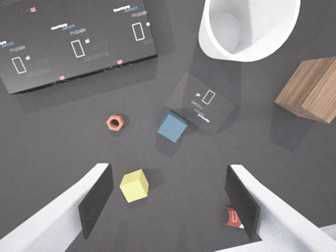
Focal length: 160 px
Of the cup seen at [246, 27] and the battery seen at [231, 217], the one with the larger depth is the battery.
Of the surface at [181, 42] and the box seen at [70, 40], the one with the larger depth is the surface at [181, 42].
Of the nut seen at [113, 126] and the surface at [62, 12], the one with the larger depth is the nut seen at [113, 126].
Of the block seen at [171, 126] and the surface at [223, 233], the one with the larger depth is the surface at [223, 233].
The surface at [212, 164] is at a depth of 0.25 metres.
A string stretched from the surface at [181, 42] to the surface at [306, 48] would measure 0.17 metres.
